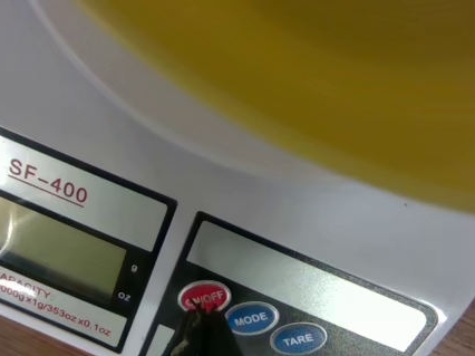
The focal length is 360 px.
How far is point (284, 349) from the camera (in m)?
0.10
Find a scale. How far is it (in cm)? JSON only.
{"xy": [95, 224], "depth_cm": 9.9}
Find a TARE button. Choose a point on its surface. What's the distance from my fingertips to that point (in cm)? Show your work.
Where the fingertips would meet: pixel (208, 329), depth ≈ 9.5 cm
TARE button: pixel (298, 338), depth ≈ 10.2 cm
Forward = object depth − fingertip depth = 10.2 − 9.5 = 0.7 cm
Right of the fingertips ≈ 2.5 cm
Down from the fingertips ≈ 0.5 cm
Total distance = √(forward² + right² + down²) = √(0.7² + 2.5² + 0.5²) = 2.6 cm
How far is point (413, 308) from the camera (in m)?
0.09
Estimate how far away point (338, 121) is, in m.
0.08
